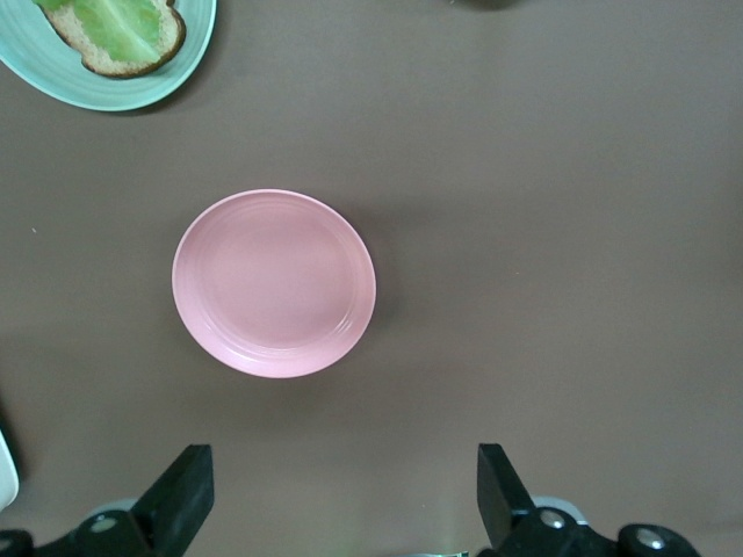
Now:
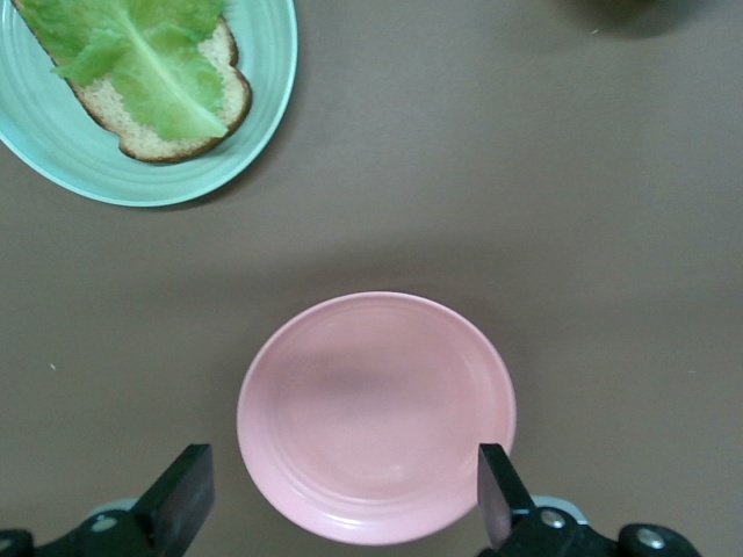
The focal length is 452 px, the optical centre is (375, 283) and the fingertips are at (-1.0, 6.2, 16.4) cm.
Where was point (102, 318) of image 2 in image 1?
[71, 196]
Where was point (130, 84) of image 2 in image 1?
[88, 13]
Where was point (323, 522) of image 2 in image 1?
[236, 359]
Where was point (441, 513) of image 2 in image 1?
[322, 358]
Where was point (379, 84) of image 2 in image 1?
[284, 29]
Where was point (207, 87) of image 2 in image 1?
[147, 22]
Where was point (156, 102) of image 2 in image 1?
[107, 30]
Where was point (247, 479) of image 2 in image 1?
[180, 324]
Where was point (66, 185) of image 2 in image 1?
[41, 88]
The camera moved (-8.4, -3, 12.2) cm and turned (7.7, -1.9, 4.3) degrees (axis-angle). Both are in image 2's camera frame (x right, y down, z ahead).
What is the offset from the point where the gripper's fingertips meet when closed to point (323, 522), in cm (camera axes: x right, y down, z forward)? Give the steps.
Same point in image 1: (236, 359)
Lens distortion: small
Without the rotation = (236, 359) rotated by (-7.7, 1.9, -4.3) degrees = (256, 432)
Disparity in y = 432 - 522 = -90 px
Pixels from centre = 432 - 283 = 149 px
Depth = (focal length * move down - pixels from centre * move ahead) / disparity = (452 * (-3) - 149 * 12.2) / (-90) = (-1356 - 1817.8) / (-90) = -3173.8 / (-90) = 35.3 cm
Right of the camera ~ -4.1 cm
Down from the camera ~ 18.9 cm
From the fingertips = (right, down, depth) - fingertips = (-4.1, 18.9, 35.3) - (-1.0, 6.2, 16.4) = (-3.1, 12.7, 18.9) cm
If I closed now, would that point be between the fingertips? no
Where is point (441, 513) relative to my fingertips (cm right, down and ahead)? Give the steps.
Same point in image 1: (322, 358)
Lens distortion: small
Without the rotation = (322, 358) rotated by (-7.7, 1.9, -4.3) degrees = (344, 425)
Disparity in x = 344 - 441 = -97 px
Pixels from centre = 344 - 375 = -31 px
Depth = (focal length * move right - pixels from centre * move ahead) / disparity = (452 * (-8.4) - (-31) * 12.2) / (-97) = (-3796.8 - (-378.2)) / (-97) = -3418.6 / (-97) = 35.2 cm
Right of the camera ~ 5.2 cm
Down from the camera ~ 18.1 cm
From the fingertips = (right, down, depth) - fingertips = (5.2, 18.1, 35.2) - (-1.0, 6.2, 16.4) = (6.2, 11.9, 18.8) cm
If I closed now, would that point be between the fingertips? no
